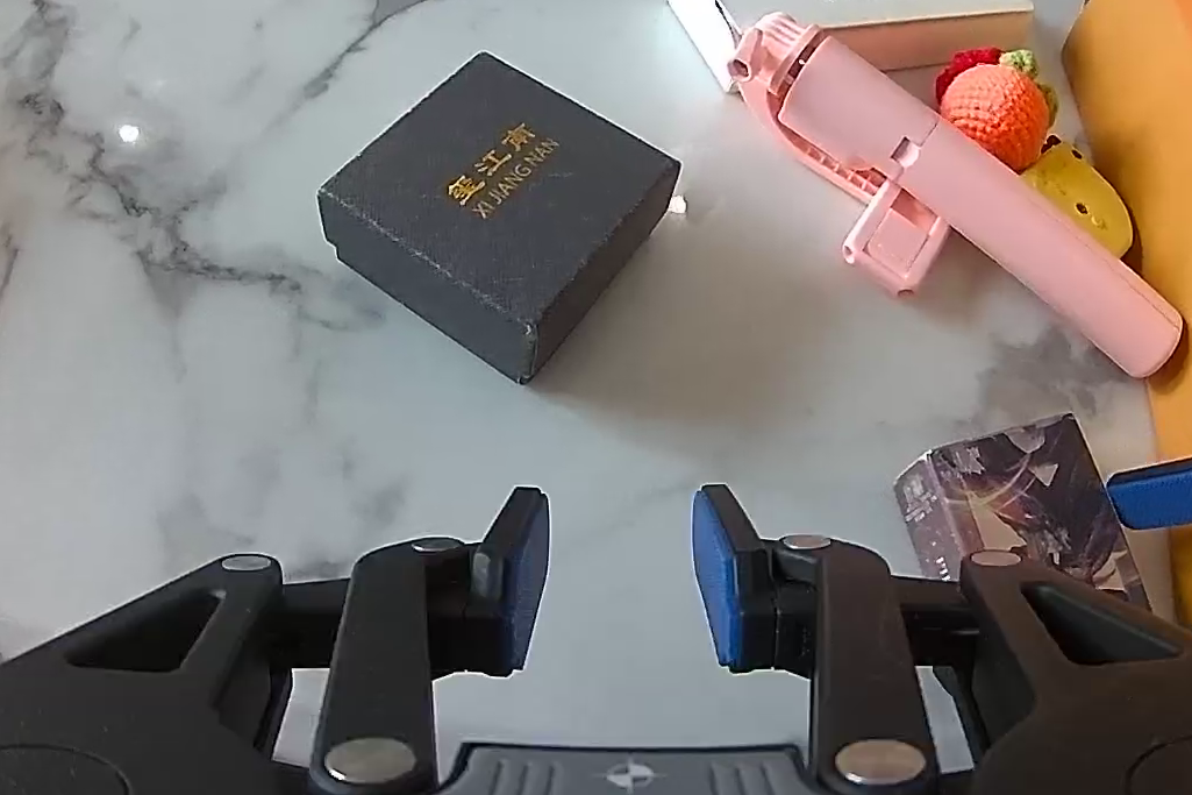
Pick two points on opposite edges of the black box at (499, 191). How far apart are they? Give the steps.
True size ≈ 7.7 cm
Opposite edges: (415, 313), (565, 97)
Size in the image = √((565 − 415)² + (313 − 97)²) = 263 px
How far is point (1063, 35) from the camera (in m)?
0.388
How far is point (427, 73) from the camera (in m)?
0.299
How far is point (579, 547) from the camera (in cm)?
21.9
